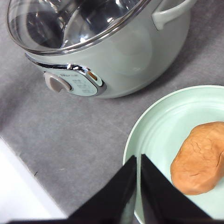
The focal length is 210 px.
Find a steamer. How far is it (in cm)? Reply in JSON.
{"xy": [125, 56], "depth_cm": 24.8}
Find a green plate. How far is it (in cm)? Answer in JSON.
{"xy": [171, 121], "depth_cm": 29.9}
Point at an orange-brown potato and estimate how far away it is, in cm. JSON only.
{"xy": [205, 157], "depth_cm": 21.7}
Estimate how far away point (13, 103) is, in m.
0.44
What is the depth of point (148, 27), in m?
0.23
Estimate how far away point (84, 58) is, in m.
0.24
